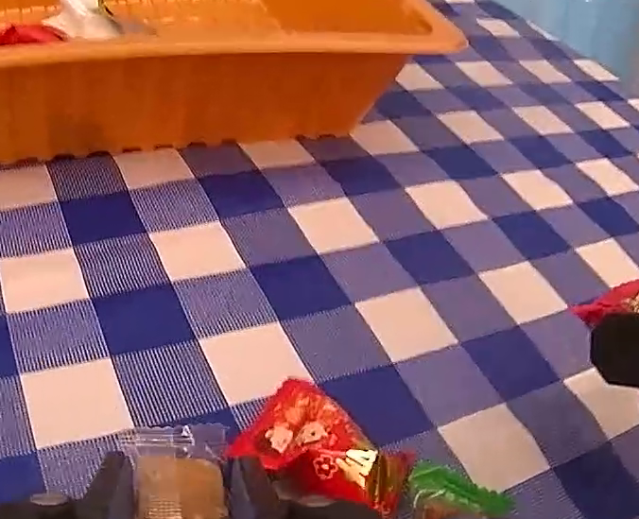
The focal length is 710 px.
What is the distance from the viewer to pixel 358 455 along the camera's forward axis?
0.161 meters

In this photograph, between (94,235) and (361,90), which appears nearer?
(94,235)

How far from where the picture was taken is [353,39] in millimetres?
264

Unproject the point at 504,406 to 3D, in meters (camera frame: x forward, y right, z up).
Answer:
(0.217, 0.060, -0.046)

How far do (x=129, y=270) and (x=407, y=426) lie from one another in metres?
0.106

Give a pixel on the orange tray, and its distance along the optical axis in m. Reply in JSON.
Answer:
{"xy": [111, 116], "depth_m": 0.265}

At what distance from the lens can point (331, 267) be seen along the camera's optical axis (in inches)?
9.99

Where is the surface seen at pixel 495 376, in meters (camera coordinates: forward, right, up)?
(0.227, 0.059, -0.038)

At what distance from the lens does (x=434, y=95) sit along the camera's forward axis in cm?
37.8

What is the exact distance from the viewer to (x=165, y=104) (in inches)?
10.63

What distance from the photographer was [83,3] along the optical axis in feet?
1.068

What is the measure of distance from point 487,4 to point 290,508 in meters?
0.483

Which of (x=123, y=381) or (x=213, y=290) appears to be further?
(x=213, y=290)

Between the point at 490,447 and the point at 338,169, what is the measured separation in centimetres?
14.3

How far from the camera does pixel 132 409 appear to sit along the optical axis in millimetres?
191

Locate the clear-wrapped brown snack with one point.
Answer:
[179, 504]

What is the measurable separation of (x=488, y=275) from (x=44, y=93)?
7.07 inches

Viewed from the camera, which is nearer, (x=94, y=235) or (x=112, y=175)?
(x=94, y=235)

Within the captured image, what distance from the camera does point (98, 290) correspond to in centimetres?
22.4
